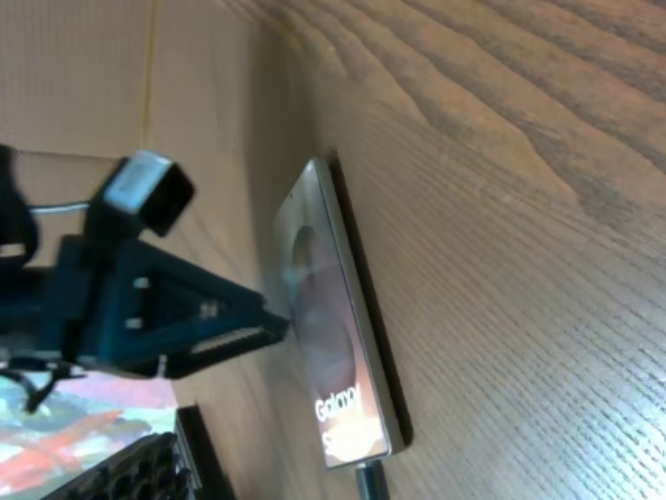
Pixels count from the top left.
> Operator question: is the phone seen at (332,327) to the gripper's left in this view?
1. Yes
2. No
1. Yes
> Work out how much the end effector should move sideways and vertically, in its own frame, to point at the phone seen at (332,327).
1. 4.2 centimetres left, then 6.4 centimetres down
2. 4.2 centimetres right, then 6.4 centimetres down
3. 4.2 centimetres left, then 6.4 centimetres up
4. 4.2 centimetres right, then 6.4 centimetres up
1. 4.2 centimetres left, then 6.4 centimetres down
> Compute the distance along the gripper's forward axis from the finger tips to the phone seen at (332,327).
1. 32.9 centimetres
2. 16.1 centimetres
2. 16.1 centimetres
